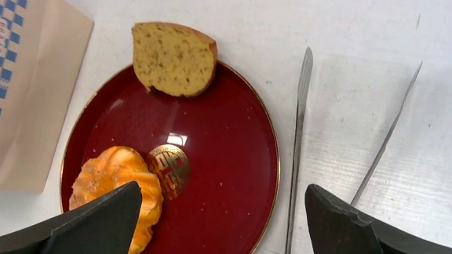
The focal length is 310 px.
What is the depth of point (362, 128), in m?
0.317
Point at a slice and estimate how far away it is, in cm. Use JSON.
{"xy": [174, 56], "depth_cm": 35.4}
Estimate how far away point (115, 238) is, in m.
0.119
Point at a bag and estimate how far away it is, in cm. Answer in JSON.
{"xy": [36, 34], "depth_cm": 40.7}
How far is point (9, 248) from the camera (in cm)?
6.9
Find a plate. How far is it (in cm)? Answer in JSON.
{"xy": [209, 144], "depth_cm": 37.2}
